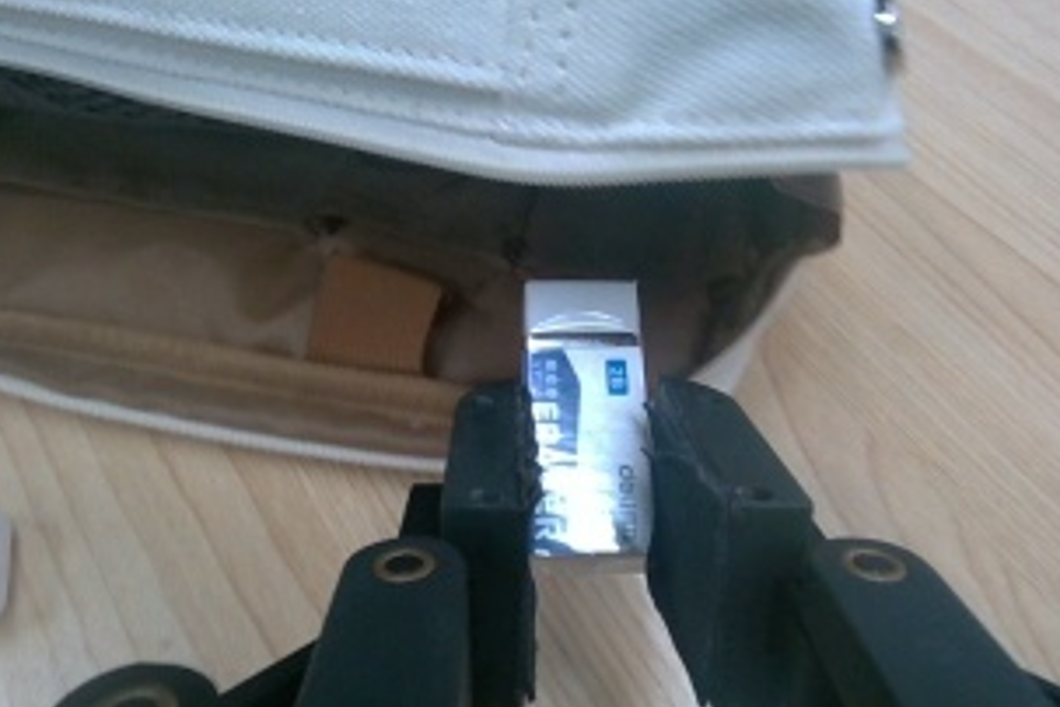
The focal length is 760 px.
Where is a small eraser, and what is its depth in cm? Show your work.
Location: (585, 414)
Endpoints: (532, 421), (644, 417)
Apparent size = sqrt((644 - 532)^2 + (421 - 417)^2) = 112 px
Actual size: about 1.3 cm
Depth = focal length * actual size / apparent size = 760 * 1.3 / 112 = 8.8 cm
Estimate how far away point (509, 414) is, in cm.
9.1
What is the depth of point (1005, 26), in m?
0.197
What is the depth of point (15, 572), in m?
0.143
